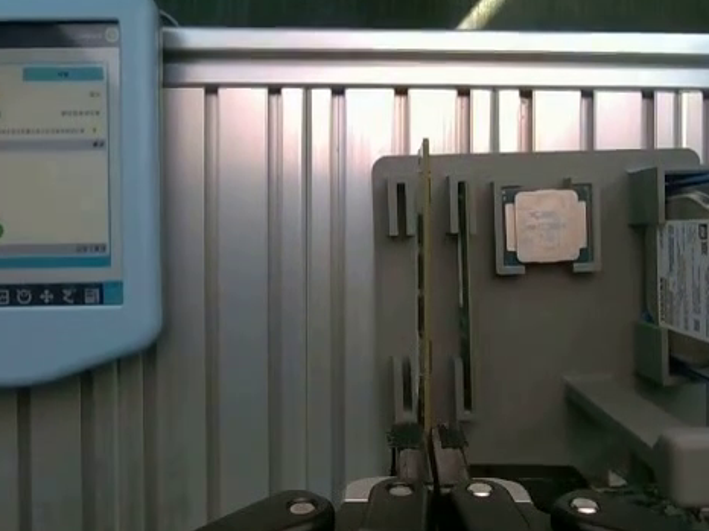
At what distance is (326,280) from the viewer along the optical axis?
38.1cm

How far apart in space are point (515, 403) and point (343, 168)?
0.601 feet

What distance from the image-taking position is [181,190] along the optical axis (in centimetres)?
38.2

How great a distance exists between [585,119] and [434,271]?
13.8 centimetres

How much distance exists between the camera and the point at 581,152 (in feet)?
1.19

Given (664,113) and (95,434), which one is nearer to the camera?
(664,113)

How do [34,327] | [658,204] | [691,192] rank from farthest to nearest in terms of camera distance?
1. [34,327]
2. [658,204]
3. [691,192]

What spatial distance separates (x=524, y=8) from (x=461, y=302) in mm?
1008

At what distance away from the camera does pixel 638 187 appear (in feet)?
1.15

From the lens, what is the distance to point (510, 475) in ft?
1.10

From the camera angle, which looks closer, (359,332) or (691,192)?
(691,192)

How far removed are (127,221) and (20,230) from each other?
0.06m

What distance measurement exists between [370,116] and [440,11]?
91.1 cm

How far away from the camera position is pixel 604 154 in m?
0.36

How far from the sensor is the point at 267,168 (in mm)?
380

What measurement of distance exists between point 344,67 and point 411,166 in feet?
0.25

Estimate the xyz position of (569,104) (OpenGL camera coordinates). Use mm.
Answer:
(138, 103, -370)

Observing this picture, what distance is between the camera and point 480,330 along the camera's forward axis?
0.37 metres

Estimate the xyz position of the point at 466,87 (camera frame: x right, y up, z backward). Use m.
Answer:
(0.072, 0.114, -0.375)

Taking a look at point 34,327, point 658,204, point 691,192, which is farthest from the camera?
point 34,327

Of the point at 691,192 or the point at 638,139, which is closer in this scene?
the point at 691,192

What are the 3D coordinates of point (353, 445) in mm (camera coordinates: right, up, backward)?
(0, -113, -385)

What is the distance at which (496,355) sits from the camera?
37.0 cm
